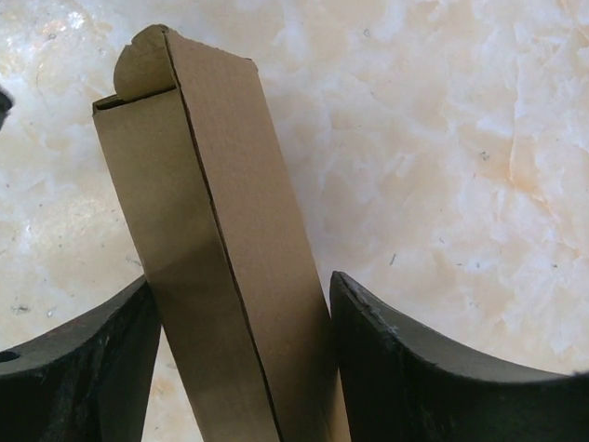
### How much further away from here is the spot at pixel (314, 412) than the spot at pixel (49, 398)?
Close to 0.058 m.

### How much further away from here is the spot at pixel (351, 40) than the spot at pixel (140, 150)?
Close to 0.122 m.

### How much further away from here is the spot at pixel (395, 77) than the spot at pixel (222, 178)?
Close to 0.134 m.

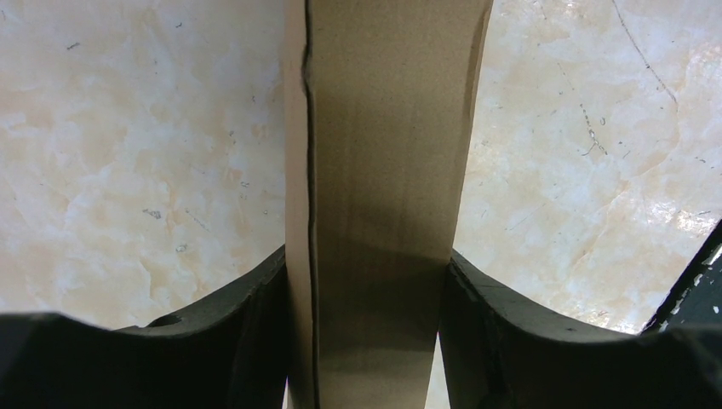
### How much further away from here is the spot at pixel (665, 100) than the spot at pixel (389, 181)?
Close to 0.086 m.

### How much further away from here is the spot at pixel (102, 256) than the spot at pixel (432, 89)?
Close to 0.123 m.

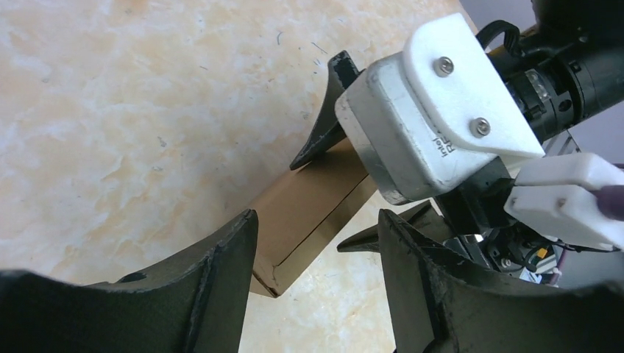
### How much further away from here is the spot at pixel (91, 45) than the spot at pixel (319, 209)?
Close to 0.082 m.

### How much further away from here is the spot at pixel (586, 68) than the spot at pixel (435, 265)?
Close to 0.057 m.

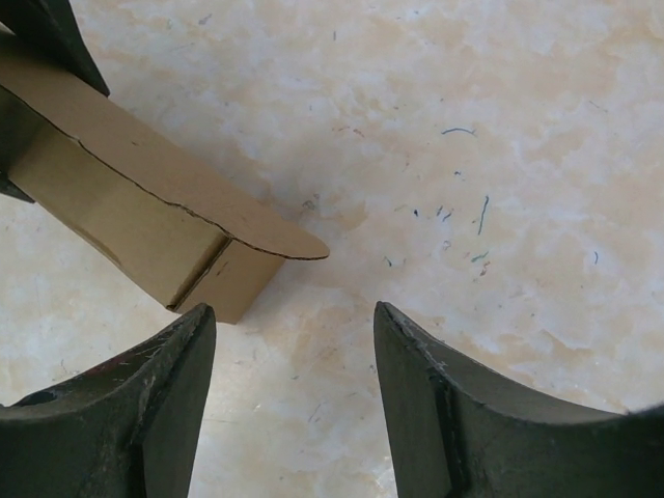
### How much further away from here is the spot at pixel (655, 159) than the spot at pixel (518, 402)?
Close to 0.199 m.

